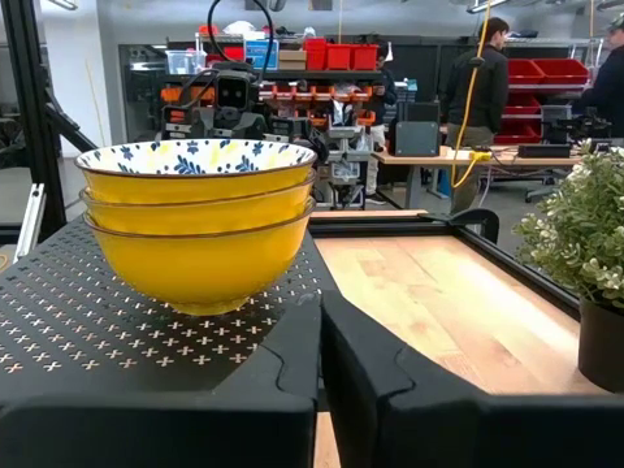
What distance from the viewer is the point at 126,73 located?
429.6 cm

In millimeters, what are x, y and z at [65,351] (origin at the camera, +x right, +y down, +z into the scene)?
(-116, 56, 187)

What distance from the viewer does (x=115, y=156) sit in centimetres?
23.5

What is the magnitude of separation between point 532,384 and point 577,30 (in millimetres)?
5939

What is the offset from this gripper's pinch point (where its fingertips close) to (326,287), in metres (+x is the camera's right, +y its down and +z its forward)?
(0.009, 0.015, 0.160)

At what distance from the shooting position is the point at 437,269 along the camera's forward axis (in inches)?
27.18

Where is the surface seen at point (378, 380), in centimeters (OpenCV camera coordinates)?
(1.0, 2.2, 6.3)

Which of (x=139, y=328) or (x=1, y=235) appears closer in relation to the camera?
(x=139, y=328)

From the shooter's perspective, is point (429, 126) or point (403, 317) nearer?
point (403, 317)

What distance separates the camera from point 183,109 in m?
0.557

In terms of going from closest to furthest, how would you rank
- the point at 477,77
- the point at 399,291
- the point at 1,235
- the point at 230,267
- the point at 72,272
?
1. the point at 230,267
2. the point at 72,272
3. the point at 399,291
4. the point at 1,235
5. the point at 477,77

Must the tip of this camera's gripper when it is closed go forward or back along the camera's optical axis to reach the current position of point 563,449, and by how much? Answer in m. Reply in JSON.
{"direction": "back", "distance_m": 0.074}

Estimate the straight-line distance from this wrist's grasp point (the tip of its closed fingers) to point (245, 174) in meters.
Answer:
0.082

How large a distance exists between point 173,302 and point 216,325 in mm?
26

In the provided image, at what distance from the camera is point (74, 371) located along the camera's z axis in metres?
0.174

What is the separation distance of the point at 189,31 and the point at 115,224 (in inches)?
192.92

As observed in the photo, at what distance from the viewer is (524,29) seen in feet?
16.720

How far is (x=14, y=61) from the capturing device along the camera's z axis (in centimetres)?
67.0

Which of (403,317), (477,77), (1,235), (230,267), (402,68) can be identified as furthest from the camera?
(402,68)

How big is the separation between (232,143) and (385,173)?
3.216 m

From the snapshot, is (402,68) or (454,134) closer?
(454,134)

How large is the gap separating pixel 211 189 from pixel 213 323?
0.084 meters

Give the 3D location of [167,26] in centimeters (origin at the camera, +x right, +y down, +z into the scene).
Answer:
(-154.8, -221.2, 435.1)

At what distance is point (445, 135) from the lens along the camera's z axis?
3.213m

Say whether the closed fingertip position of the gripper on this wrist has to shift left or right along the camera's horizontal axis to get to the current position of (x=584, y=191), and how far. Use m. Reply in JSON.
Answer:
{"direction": "right", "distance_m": 0.224}

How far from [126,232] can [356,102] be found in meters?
3.052

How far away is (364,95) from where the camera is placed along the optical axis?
3.005 m
